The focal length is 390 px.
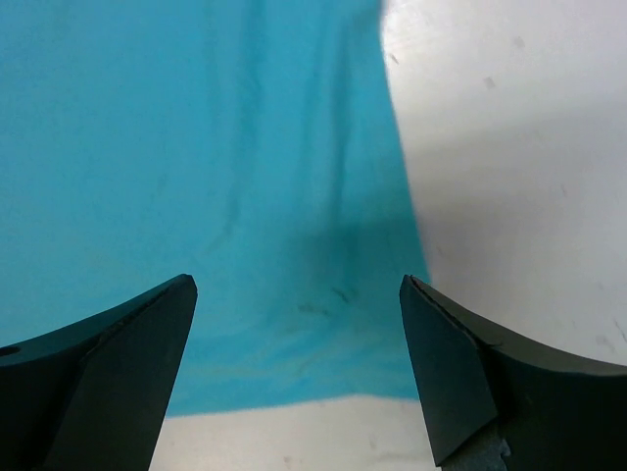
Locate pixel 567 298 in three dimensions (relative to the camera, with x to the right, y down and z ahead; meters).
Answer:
(0.155, 0.035, 0.231)

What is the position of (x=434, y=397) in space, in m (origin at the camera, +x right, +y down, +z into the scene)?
(0.035, 0.045, 0.109)

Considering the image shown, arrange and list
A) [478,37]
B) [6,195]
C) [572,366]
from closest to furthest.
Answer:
1. [572,366]
2. [478,37]
3. [6,195]

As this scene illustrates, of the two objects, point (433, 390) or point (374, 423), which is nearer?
point (433, 390)

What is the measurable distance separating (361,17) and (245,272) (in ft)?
0.555

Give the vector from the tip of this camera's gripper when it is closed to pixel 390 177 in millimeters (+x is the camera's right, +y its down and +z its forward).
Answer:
(51, -54, 77)

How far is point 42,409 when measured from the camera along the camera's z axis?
66mm

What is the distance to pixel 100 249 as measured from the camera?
281mm

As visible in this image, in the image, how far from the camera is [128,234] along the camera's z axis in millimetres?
272

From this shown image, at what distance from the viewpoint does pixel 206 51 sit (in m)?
0.219

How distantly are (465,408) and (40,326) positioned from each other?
357mm

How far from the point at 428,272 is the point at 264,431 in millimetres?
195

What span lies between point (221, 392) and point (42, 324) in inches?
6.45

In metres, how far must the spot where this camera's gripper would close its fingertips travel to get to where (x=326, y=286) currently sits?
0.110

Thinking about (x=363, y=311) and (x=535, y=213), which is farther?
(x=363, y=311)

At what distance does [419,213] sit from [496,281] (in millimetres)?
64

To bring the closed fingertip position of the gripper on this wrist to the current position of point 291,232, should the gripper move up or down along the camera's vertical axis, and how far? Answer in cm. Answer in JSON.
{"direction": "up", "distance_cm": 2.3}

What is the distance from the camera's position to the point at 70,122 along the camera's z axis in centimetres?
25.0

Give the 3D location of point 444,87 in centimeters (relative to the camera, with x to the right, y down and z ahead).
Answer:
(7.0, -8.2, 20.5)

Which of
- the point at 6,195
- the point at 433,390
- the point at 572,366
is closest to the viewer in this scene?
the point at 572,366

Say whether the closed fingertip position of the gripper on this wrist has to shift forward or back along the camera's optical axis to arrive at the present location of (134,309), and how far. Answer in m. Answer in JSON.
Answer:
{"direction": "back", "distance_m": 0.046}

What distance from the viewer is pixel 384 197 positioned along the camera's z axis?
0.231 metres

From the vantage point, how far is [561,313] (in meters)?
0.235

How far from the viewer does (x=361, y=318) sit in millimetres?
262

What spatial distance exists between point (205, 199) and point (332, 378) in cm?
15.8

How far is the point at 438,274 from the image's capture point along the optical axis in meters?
0.241

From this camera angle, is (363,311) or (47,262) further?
(47,262)
